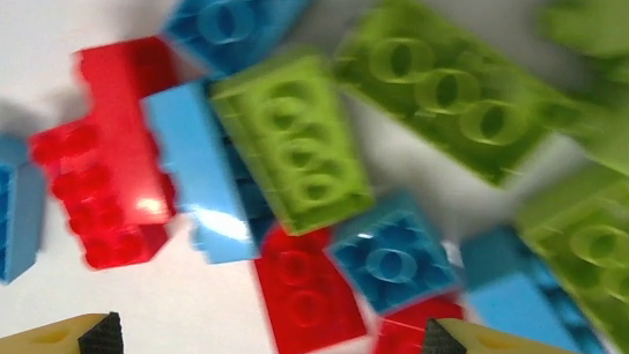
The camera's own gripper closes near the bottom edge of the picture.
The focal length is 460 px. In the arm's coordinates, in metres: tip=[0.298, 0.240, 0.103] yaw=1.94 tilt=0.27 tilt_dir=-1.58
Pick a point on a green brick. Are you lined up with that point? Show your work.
Green brick: at (280, 110)
Going straight down, the gripper lands at: (322, 200)
Offset right in the image: about -0.013 m
Offset up in the image: about 0.033 m
Image right, in the arm's axes = (cos(yaw), sin(yaw)) = (cos(1.94), sin(1.94)) = (-0.361, 0.933)
Image up, in the arm's axes = (-sin(yaw), cos(yaw)) = (-0.933, -0.361)
Move = offset right * image right + offset up * image up = -0.013 * (-0.361, 0.933) + 0.033 * (-0.933, -0.361) = (-0.026, -0.024) m
Target = tip + move = (0.298, 0.240) + (-0.026, -0.024) = (0.272, 0.216) m
Length of the move = sqrt((-0.026)^2 + (-0.024)^2) = 0.035 m
Lined up (within 0.02 m)? 0.035 >= 0.02, so no
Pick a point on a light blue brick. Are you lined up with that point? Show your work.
Light blue brick: at (387, 250)
Going straight down, the gripper lands at: (322, 200)
Offset right in the image: about 0.023 m
Offset up in the image: about -0.014 m
Image right, in the arm's axes = (cos(yaw), sin(yaw)) = (cos(1.94), sin(1.94)) = (-0.361, 0.933)
Image up, in the arm's axes = (-sin(yaw), cos(yaw)) = (-0.933, -0.361)
Move = offset right * image right + offset up * image up = 0.023 * (-0.361, 0.933) + (-0.014) * (-0.933, -0.361) = (0.005, 0.027) m
Target = tip + move = (0.298, 0.240) + (0.005, 0.027) = (0.303, 0.267) m
Length of the move = sqrt(0.005^2 + 0.027^2) = 0.027 m
Lined up (within 0.02 m)? 0.027 >= 0.02, so no
